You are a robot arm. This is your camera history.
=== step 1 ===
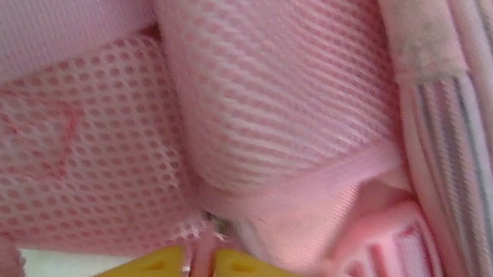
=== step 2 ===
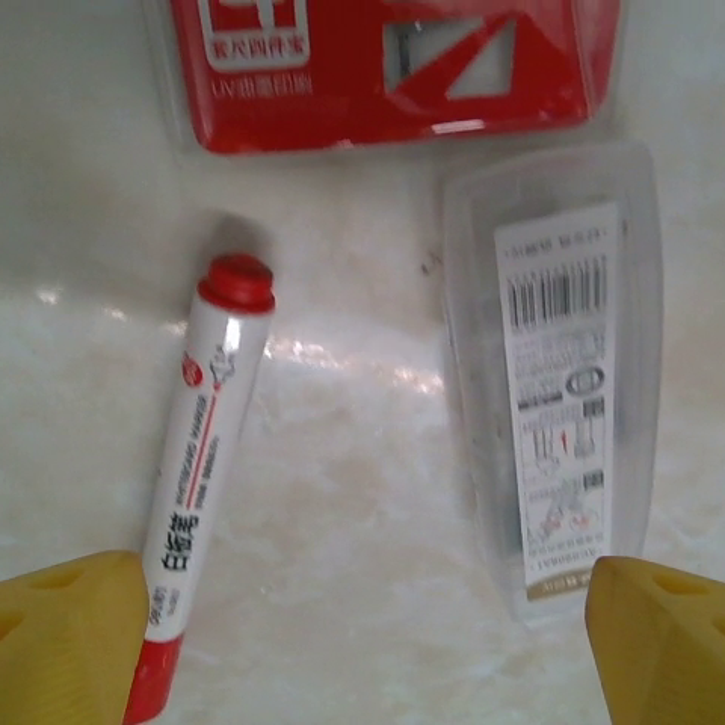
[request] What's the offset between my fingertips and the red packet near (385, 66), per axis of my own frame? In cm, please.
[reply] Right 0.3 centimetres; up 7.4 centimetres; forward 4.8 centimetres.
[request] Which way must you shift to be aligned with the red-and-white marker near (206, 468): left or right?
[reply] Left.
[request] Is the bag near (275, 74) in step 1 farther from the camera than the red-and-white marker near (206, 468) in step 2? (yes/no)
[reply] No.
